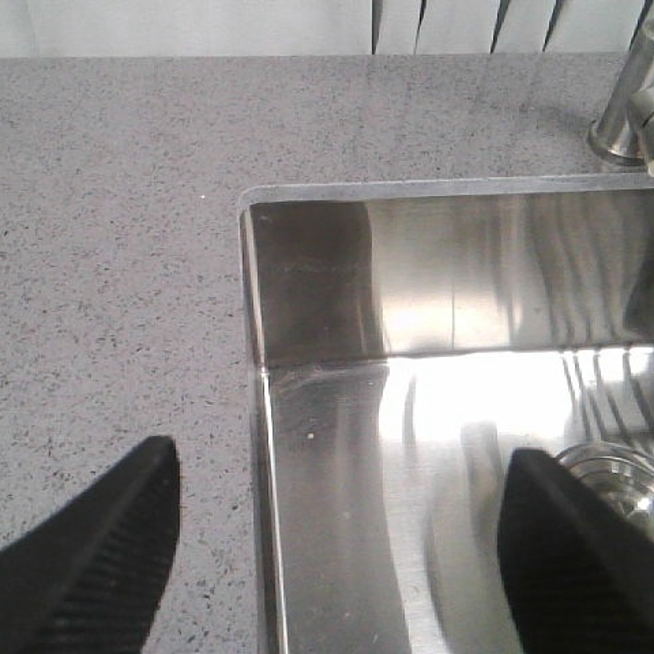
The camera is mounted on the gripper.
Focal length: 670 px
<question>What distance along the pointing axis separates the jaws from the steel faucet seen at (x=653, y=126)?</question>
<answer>0.342 metres.</answer>
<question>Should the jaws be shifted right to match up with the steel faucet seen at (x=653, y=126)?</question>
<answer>Yes.</answer>
